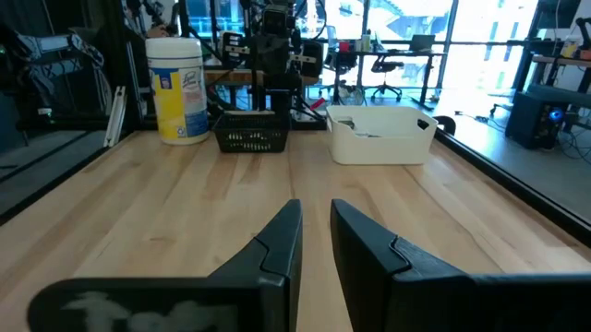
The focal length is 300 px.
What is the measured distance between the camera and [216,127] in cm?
59.5

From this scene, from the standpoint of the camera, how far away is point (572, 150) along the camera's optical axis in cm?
281.1

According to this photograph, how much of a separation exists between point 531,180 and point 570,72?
1610mm

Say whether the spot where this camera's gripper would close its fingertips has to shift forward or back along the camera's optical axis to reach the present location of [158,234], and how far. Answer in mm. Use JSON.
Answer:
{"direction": "forward", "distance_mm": 260}

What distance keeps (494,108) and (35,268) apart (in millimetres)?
4517

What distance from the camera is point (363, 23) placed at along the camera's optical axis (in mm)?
4074

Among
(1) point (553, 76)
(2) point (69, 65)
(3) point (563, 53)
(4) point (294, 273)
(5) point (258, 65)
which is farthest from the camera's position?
(1) point (553, 76)

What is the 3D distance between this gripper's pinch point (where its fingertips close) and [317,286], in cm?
21.5

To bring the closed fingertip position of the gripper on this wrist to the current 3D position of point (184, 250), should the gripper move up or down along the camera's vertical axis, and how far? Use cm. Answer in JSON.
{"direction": "down", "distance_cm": 7.9}

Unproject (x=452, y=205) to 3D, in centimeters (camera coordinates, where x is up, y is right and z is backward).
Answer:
(-5.8, 23.0, -43.8)

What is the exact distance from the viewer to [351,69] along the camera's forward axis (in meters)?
4.213

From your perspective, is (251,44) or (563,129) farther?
(563,129)

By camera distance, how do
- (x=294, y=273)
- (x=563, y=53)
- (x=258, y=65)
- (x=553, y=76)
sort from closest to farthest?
(x=294, y=273) < (x=258, y=65) < (x=563, y=53) < (x=553, y=76)

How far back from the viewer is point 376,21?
13.486ft

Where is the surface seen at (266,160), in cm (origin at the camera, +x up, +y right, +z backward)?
(1.1, -5.4, -58.3)

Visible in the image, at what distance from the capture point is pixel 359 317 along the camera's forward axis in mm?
77

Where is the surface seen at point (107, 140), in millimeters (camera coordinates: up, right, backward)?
(53, -398, -637)

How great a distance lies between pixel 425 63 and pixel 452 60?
36.5cm

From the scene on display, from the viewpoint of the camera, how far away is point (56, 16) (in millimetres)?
2116

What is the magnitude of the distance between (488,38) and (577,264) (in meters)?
4.714

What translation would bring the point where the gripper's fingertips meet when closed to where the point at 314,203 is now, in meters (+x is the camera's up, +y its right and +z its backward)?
(-0.037, 0.019, -0.330)

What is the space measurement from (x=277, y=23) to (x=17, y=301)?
1.672ft

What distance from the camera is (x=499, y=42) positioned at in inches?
157.01

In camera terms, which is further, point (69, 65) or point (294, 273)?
point (69, 65)

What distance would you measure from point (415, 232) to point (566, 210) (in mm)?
213

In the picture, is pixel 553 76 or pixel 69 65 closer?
pixel 69 65

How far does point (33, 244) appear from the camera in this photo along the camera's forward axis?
34.6cm
